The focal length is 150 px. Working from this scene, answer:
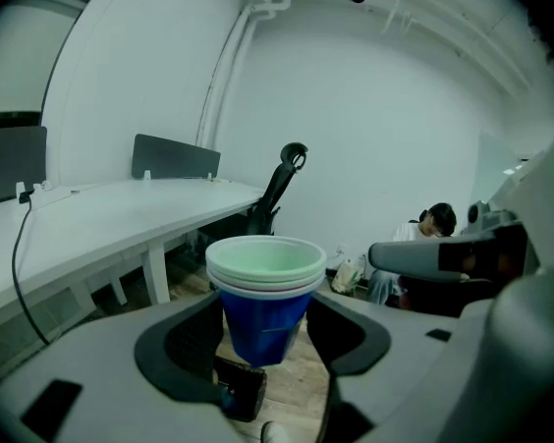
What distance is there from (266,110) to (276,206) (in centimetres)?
98.5

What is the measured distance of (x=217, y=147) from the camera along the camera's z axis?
1270 millimetres

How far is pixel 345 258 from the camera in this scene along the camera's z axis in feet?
5.214

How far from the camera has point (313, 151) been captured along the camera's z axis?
1336 mm

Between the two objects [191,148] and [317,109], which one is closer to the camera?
[191,148]

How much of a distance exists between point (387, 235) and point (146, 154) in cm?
217.8

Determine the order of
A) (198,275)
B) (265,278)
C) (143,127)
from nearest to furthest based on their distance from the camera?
(265,278) < (143,127) < (198,275)

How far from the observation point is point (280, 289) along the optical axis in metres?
0.073

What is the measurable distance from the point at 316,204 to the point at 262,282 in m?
1.477

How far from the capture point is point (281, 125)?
4.224 feet

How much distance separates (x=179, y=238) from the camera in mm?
1234

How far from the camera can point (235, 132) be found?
4.388 ft

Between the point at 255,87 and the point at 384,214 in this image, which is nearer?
the point at 255,87

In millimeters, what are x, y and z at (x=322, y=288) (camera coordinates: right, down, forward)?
(479, 691, 1440)

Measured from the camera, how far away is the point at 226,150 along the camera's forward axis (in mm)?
1397

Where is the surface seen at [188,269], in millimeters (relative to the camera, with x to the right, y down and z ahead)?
(-782, 430, 1149)

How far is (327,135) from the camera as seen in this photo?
1273 millimetres

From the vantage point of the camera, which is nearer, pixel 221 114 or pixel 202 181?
pixel 202 181

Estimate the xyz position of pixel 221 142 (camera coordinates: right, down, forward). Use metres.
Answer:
(-0.537, -0.778, 1.299)

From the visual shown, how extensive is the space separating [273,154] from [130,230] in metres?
1.359

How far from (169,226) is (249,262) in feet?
1.039

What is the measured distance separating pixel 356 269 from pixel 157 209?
1.524 metres

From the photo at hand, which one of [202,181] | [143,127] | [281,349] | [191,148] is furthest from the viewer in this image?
[202,181]
